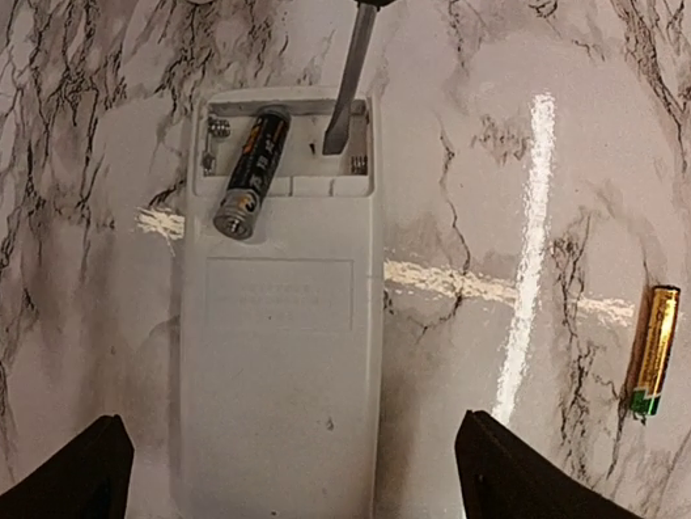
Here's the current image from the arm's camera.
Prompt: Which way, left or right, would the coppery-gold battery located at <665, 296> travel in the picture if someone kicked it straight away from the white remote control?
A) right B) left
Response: A)

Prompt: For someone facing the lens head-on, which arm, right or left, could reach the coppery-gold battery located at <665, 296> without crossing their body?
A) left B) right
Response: A)

